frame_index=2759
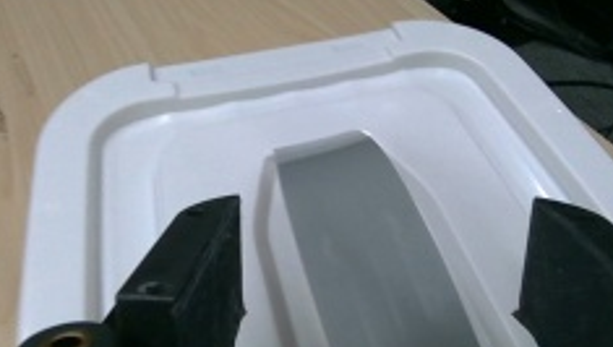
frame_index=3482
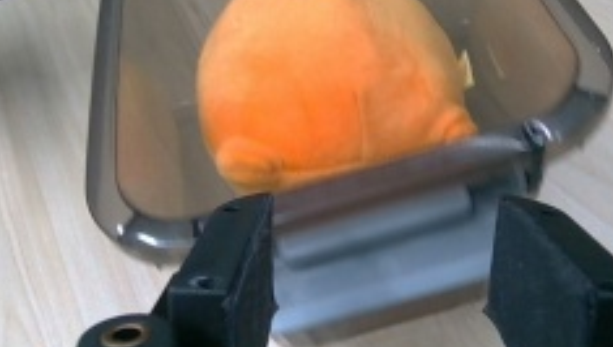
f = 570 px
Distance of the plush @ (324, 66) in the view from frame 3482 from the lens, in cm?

23 cm

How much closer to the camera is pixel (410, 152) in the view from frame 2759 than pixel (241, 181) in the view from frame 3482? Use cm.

4 cm

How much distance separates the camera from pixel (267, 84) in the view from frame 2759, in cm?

20 cm

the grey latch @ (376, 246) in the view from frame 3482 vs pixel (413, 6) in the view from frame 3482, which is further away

pixel (413, 6) in the view from frame 3482

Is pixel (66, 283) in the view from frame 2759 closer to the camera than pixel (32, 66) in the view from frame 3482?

yes

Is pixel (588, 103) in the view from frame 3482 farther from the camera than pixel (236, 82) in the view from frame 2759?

no

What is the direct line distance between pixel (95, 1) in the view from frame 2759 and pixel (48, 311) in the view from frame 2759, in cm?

41 cm

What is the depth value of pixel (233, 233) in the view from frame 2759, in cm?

9 cm

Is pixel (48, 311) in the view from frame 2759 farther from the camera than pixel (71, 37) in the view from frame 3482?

no

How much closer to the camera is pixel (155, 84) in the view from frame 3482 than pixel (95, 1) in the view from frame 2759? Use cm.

25 cm

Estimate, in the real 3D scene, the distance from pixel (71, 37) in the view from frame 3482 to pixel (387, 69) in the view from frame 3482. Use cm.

35 cm

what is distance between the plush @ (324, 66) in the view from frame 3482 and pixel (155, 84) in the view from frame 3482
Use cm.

7 cm

